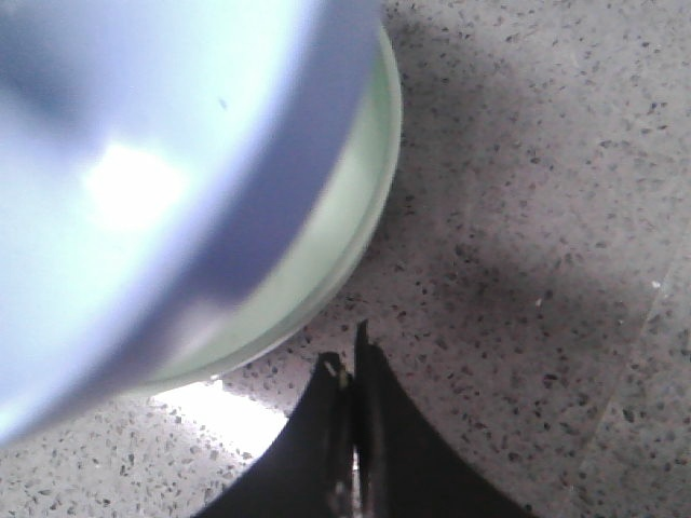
How far does the camera sit from the spot at (570, 442)?
A. 0.15m
B. 0.30m
A. 0.15m
How far does the camera sit from the spot at (560, 171)?
A. 0.35m
B. 0.18m
C. 0.69m
B. 0.18m
How far does the camera sit from the spot at (502, 431)?
A. 0.16m
B. 0.09m
A. 0.16m
How far does the camera sit from the spot at (514, 312)?
A. 0.32m
B. 0.16m
B. 0.16m
How far does the camera sit from the spot at (192, 145)?
A. 0.63m
B. 0.06m
C. 0.14m
D. 0.29m
C. 0.14m
